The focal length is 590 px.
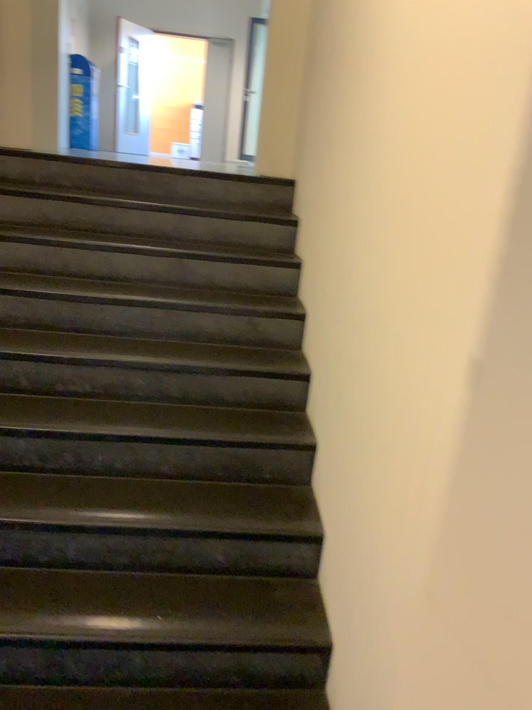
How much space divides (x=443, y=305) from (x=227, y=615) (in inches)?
44.5

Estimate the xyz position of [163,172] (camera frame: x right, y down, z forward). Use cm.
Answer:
(-53, -92, 308)

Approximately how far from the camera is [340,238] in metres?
1.85

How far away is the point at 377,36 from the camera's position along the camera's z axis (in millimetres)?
1587

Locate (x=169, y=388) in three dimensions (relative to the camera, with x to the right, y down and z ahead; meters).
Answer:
(-0.36, 0.15, 2.20)

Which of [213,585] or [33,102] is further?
[33,102]

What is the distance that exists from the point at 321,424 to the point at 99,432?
75 cm

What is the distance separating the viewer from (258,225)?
2.93 m

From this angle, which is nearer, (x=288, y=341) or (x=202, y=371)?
(x=202, y=371)

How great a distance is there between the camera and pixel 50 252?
2.57 meters

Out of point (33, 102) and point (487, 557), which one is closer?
point (487, 557)

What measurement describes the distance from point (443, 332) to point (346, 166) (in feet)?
3.25

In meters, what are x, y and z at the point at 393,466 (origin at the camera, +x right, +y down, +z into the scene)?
(0.27, 0.25, 1.22)

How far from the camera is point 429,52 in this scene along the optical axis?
1175mm

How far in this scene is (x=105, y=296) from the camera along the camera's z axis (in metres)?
2.45

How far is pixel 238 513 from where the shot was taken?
1.88 meters

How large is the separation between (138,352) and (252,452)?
62cm

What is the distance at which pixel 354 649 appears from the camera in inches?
53.4

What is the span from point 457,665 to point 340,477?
56.5 inches

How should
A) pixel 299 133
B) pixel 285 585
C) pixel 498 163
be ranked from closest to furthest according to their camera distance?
pixel 498 163 → pixel 285 585 → pixel 299 133

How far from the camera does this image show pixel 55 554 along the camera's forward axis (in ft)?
5.81

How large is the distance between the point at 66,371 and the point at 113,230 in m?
0.87

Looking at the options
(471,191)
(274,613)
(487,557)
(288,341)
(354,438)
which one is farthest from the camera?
(288,341)
